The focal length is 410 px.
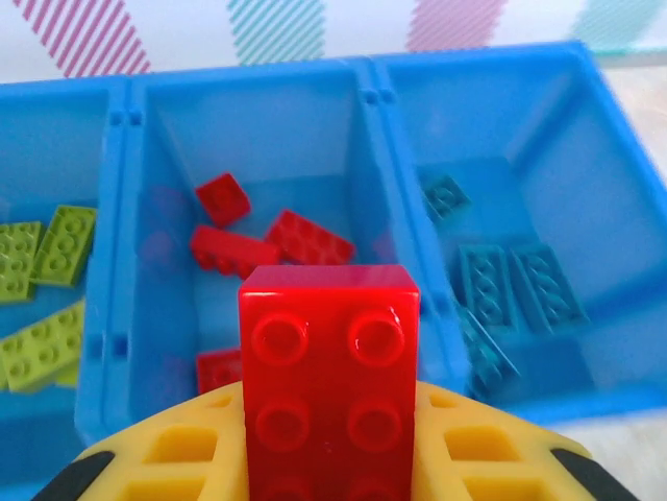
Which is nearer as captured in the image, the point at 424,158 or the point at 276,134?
the point at 276,134

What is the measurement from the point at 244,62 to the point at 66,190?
212 mm

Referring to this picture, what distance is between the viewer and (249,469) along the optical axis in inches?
2.28

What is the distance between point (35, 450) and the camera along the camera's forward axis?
0.264 meters

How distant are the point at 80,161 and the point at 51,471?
0.211 metres

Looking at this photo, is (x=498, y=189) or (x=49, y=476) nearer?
(x=49, y=476)

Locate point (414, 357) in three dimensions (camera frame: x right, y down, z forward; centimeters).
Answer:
(1.4, 1.7, 6.7)

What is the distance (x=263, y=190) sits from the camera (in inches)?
13.70

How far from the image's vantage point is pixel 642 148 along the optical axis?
0.241m

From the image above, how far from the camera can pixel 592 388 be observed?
289 mm

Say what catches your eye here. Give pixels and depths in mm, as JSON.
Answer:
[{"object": "red brick", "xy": [329, 365], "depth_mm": 67}]

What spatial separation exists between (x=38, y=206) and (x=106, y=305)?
20.5 cm

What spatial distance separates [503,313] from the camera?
29.2 centimetres

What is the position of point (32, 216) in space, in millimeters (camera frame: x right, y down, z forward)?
(-240, -29, 330)

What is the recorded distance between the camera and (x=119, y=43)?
0.381m

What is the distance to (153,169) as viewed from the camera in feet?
0.814

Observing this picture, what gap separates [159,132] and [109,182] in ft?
0.204

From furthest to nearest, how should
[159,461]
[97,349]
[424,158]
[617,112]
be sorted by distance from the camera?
[424,158] > [617,112] > [97,349] > [159,461]
